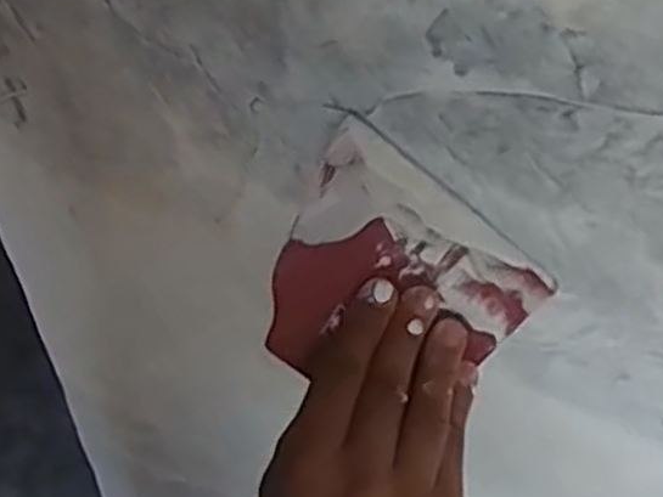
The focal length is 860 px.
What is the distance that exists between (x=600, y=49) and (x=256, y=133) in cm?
18.6

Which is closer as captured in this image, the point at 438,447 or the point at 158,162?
the point at 438,447

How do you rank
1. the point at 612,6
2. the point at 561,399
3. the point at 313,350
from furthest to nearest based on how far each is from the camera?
the point at 561,399, the point at 313,350, the point at 612,6

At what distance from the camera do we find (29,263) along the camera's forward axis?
0.727 meters

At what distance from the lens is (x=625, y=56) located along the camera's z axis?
297mm

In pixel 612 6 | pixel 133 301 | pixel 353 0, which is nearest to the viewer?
pixel 612 6

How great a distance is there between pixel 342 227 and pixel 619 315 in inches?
5.40

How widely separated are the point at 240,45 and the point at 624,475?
1.102 feet

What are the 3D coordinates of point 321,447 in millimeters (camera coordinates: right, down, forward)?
(-4, 80, 344)

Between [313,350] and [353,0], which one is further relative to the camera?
[313,350]

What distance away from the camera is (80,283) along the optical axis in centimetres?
74.2

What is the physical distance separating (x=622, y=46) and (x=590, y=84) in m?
0.021

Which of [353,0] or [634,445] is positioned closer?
[353,0]

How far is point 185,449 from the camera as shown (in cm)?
99.0

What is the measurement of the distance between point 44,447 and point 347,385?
1295mm

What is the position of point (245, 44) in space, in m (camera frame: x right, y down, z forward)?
(-0.039, -0.093, 0.385)

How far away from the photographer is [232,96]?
41.5 centimetres

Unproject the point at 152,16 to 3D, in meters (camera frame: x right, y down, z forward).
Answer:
(-0.085, -0.111, 0.402)

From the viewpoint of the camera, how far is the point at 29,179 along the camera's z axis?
23.77 inches

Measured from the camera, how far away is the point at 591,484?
0.541 meters

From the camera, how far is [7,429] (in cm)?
160.4

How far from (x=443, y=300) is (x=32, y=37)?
268 mm

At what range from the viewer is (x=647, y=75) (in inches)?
11.78
